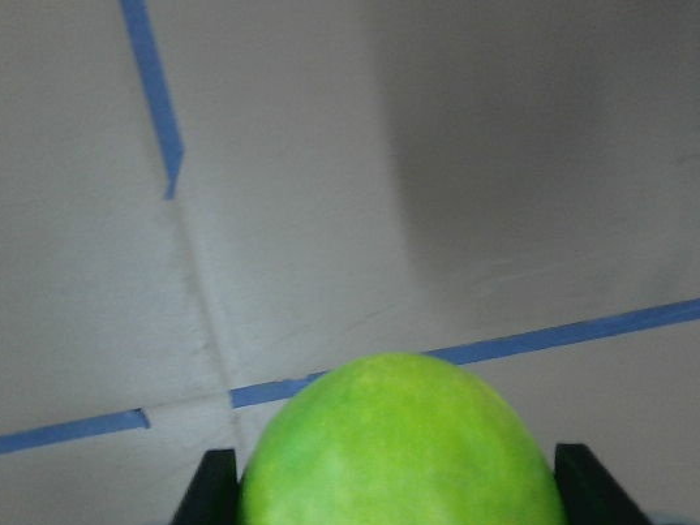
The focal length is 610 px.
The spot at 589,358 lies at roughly 29.1 centimetres from the camera.
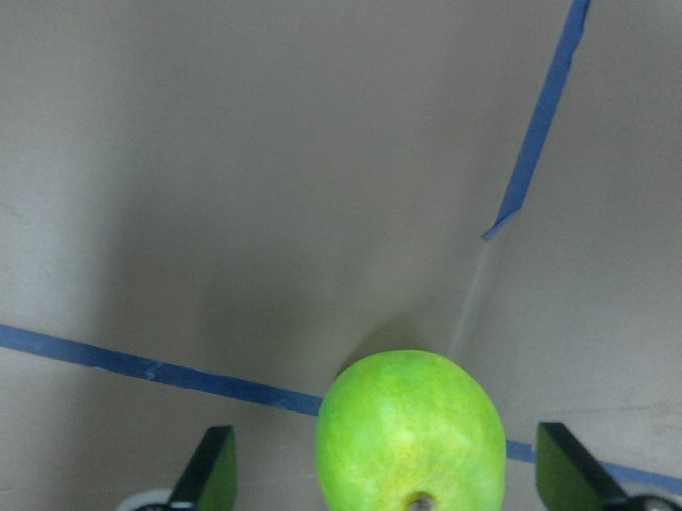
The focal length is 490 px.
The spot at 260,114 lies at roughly 20.9 centimetres from the camera.
